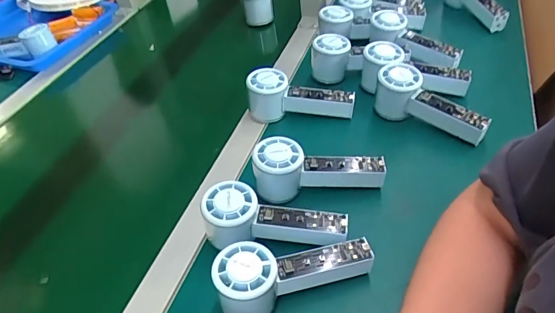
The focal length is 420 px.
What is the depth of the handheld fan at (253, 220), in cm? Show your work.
Edge pixels: (204, 221), (347, 214)
Real size ~ 15.5 cm
Size in the image = sqrt((347 - 204)**2 + (221 - 214)**2) = 143 px
Depth = focal length * real size / size in the image = 420 * 15.5 / 143 = 45.5 cm
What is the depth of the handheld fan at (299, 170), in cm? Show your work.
Edge pixels: (255, 178), (384, 157)
Real size ~ 15.9 cm
Size in the image = sqrt((384 - 255)**2 + (178 - 157)**2) = 131 px
Depth = focal length * real size / size in the image = 420 * 15.9 / 131 = 51.0 cm
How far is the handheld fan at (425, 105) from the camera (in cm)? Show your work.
Edge pixels: (376, 86), (491, 120)
Real size ~ 16.4 cm
Size in the image = sqrt((491 - 376)**2 + (120 - 86)**2) = 120 px
Depth = focal length * real size / size in the image = 420 * 16.4 / 120 = 57.4 cm
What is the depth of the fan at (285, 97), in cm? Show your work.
Edge pixels: (248, 99), (355, 93)
Real size ~ 15.6 cm
Size in the image = sqrt((355 - 248)**2 + (99 - 93)**2) = 107 px
Depth = focal length * real size / size in the image = 420 * 15.6 / 107 = 61.2 cm
